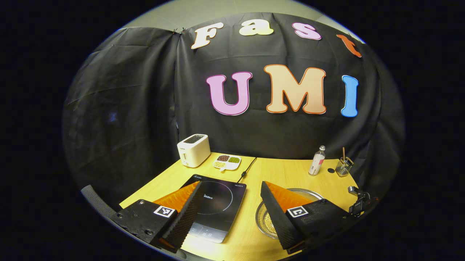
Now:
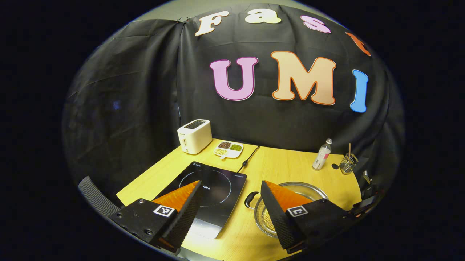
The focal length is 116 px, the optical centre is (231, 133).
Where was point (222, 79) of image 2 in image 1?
[218, 95]
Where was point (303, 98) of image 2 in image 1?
[295, 109]
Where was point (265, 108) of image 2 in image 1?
[260, 121]
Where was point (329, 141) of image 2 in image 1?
[322, 148]
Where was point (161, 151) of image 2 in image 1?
[160, 164]
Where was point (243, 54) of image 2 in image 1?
[238, 69]
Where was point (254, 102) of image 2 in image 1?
[250, 116]
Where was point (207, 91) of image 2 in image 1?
[205, 106]
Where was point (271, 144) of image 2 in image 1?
[267, 155]
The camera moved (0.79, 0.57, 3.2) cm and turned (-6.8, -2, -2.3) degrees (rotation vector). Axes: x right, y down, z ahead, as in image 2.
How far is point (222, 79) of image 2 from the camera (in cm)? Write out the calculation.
Same point in image 1: (218, 95)
Lens distortion: too large to triangulate
Estimated depth ≈ 57.2 cm
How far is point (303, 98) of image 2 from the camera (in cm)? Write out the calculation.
Same point in image 1: (295, 109)
Lens distortion: too large to triangulate
Estimated depth ≈ 43.9 cm
